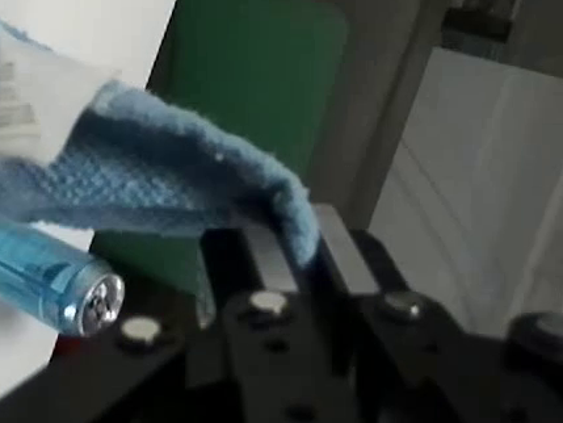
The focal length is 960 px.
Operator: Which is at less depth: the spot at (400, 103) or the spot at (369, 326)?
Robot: the spot at (369, 326)
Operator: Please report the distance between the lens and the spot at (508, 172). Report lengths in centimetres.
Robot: approx. 245 cm
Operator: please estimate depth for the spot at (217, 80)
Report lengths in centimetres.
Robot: approx. 145 cm
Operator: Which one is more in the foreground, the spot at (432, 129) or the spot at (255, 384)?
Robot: the spot at (255, 384)
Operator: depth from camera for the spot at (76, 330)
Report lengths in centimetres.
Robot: approx. 69 cm
